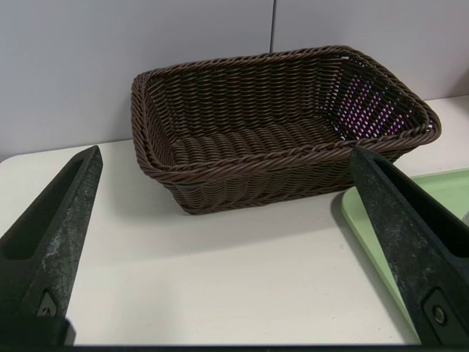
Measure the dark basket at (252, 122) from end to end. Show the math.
Actual span ≈ 29.4 cm
Endpoints: (135, 146), (427, 105)
Apparent span = √((427 − 135)² + (146 − 105)²) = 295 px
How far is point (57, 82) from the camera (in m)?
0.421
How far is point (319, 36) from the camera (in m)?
0.429
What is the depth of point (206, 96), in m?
0.444
